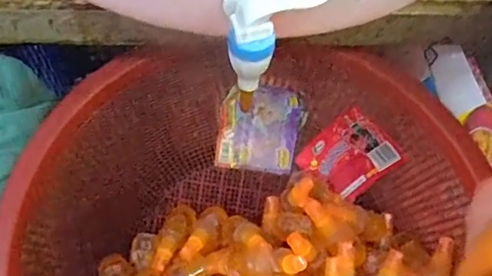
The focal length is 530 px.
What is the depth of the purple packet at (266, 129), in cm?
59.8
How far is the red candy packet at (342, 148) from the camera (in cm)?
58.3
